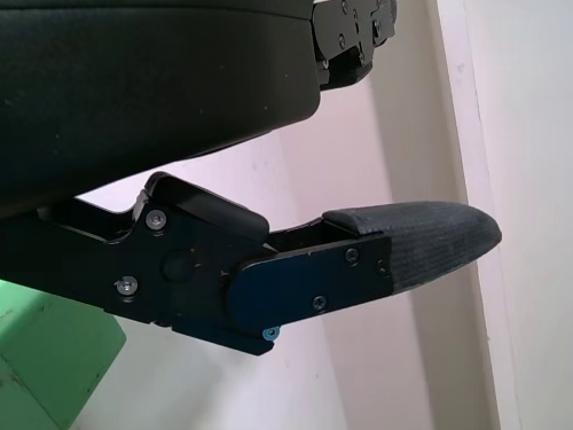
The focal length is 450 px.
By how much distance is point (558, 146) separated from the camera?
49.7 cm

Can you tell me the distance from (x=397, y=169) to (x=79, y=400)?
0.461 m

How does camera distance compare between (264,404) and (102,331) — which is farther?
(264,404)

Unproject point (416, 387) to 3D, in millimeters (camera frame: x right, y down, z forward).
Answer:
(174, 230, 603)

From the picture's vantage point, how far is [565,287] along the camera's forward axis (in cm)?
52.6

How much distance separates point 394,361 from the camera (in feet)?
1.968

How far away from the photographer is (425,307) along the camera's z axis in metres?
0.574

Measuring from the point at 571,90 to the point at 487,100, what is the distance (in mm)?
85

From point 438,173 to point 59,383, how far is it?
478mm

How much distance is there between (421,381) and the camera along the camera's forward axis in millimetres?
599

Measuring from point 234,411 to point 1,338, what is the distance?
250mm

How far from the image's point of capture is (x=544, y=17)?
18.68 inches

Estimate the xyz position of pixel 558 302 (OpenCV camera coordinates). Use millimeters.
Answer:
(322, 103, 531)

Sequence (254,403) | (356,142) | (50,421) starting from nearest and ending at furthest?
(50,421) → (254,403) → (356,142)

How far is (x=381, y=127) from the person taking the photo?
54.0 centimetres

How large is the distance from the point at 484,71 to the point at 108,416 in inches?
19.07

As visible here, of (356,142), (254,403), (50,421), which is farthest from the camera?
(356,142)

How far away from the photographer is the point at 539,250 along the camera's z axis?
523mm

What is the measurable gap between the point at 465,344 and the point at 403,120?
292 mm

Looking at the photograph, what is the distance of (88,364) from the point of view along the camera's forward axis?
0.526 feet

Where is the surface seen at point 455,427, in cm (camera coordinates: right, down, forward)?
(22.8, 28.5, 60.5)

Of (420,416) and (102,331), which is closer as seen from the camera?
(102,331)

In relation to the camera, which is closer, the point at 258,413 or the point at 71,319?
the point at 71,319
